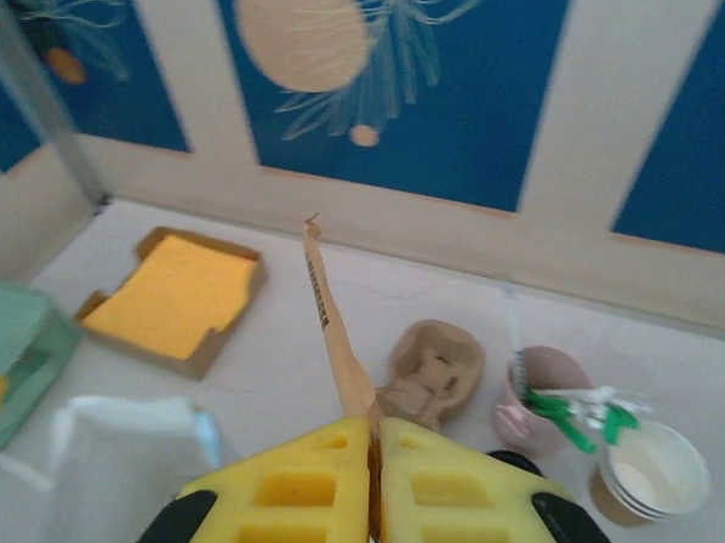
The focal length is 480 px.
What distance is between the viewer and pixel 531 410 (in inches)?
19.99

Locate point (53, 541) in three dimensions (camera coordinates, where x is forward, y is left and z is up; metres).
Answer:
(0.337, 0.218, -0.191)

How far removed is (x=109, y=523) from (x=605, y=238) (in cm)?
66.2

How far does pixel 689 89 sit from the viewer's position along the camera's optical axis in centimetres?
48.4

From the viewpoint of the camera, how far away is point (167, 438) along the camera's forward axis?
39.6cm

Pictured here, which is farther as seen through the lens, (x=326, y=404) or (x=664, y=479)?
(x=326, y=404)

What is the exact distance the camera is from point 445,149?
0.642 m

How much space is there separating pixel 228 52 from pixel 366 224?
329 millimetres

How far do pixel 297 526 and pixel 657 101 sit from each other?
1.941ft

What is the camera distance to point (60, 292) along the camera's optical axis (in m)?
0.799

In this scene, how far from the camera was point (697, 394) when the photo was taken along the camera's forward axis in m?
0.620

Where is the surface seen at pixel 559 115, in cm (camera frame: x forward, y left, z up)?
(55.2, -23.1, 18.3)

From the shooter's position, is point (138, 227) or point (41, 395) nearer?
point (41, 395)

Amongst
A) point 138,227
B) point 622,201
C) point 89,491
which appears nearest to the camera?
point 89,491

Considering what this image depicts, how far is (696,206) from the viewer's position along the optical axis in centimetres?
57.7

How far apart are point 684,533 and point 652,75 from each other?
0.497 metres

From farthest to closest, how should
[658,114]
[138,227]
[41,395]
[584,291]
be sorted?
1. [138,227]
2. [584,291]
3. [41,395]
4. [658,114]

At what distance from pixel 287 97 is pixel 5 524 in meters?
0.637

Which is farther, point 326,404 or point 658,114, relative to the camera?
point 326,404

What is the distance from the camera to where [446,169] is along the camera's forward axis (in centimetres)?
66.3

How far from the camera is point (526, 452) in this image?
1.850 ft

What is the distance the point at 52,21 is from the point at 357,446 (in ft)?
2.854

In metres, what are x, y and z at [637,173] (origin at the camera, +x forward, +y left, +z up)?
(0.571, -0.334, 0.119)
